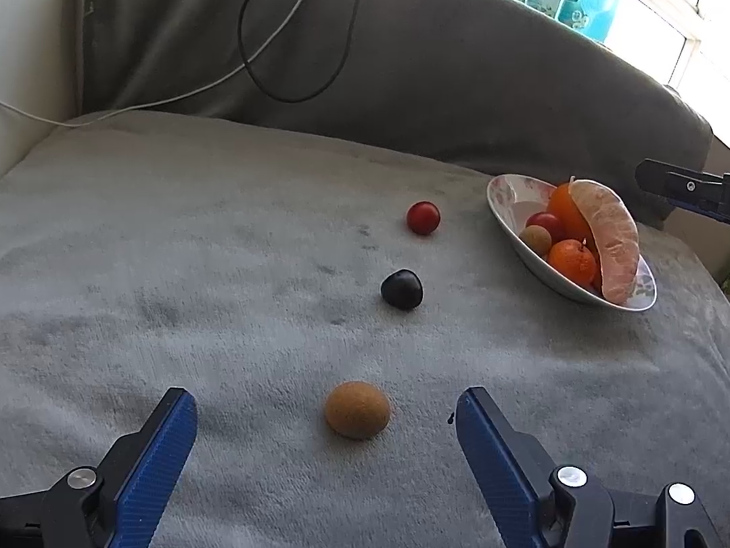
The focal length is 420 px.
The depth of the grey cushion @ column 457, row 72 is 37.4cm.
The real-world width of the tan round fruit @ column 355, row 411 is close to 2.8cm.
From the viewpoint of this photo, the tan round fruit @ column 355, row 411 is 16.7cm away.
